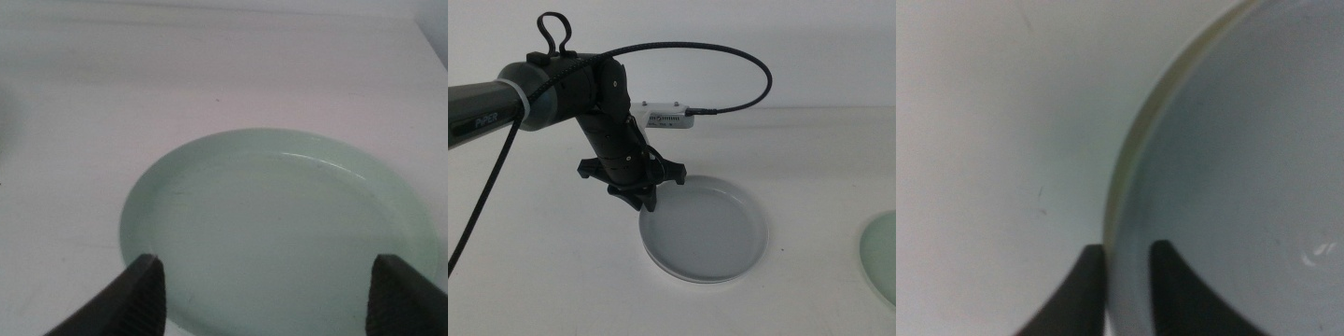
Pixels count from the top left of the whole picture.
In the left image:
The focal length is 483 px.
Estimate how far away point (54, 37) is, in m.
0.513
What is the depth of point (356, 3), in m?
0.594
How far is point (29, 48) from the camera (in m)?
0.490
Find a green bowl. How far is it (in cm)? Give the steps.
Position in the image: (277, 233)
Endpoints: (120, 238), (436, 238)
Apparent size = 436 - 120 = 316 px
Actual size ~ 18.8 cm
Depth = focal length * actual size / apparent size = 483 * 18.8 / 316 = 28.7 cm
